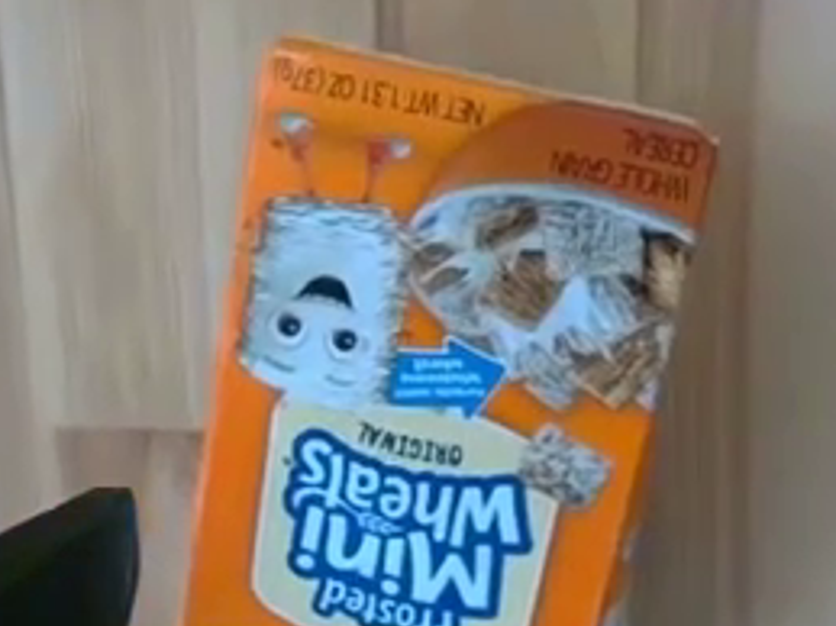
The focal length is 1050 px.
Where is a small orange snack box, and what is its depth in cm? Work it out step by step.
Position in the image: (469, 211)
Opposite edges: (219, 384), (639, 473)
Size in the image = √((639 - 219)² + (473 - 384)²) = 429 px
Actual size ≈ 7.3 cm
Depth = focal length × actual size / size in the image = 1050 × 7.3 / 429 = 17.9 cm
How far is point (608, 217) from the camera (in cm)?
16.0
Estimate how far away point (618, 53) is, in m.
0.19
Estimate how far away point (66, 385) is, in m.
0.23
